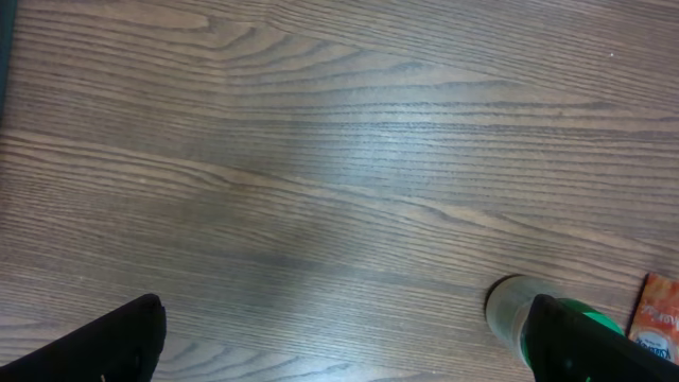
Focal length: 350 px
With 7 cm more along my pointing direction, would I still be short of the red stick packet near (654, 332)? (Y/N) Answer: Y
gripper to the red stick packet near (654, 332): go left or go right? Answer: Right
